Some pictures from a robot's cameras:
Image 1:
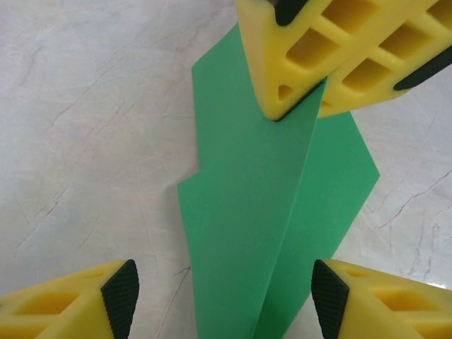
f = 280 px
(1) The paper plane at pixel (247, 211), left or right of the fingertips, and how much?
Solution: 0.009 meters right
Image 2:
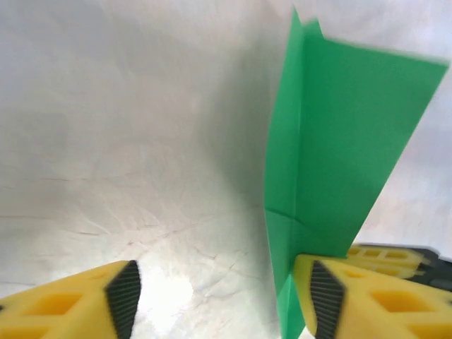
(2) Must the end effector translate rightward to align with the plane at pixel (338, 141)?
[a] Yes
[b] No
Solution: a
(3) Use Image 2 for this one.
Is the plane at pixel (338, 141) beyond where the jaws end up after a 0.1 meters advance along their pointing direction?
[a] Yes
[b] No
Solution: b
